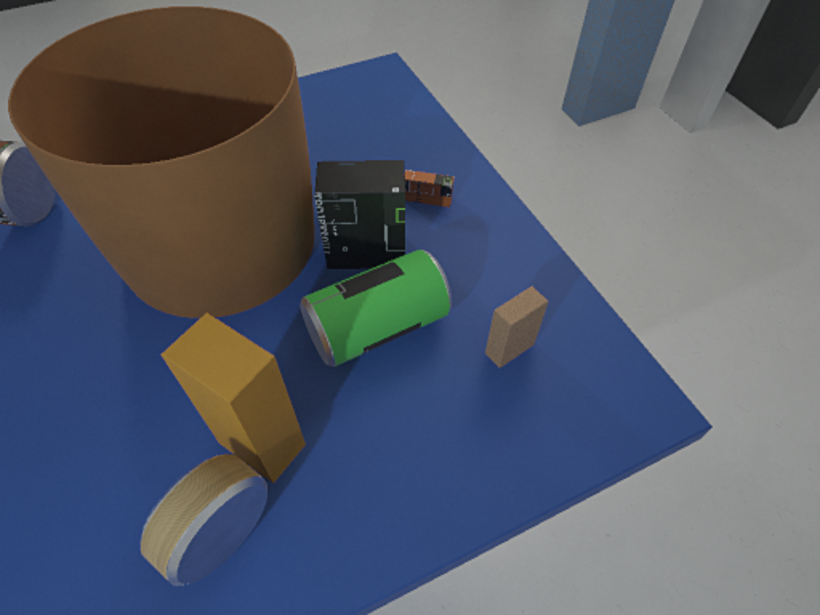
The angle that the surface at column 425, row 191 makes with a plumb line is 1°.
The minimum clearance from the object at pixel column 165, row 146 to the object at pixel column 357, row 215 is 0.8 centimeters.
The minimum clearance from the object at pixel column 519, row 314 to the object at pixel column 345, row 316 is 4.2 centimeters.
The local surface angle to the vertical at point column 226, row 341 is 90°.
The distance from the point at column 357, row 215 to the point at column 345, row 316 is 10.3 centimeters.
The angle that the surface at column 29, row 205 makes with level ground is 90°.
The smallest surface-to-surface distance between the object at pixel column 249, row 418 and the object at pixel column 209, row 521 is 0.7 centimeters.
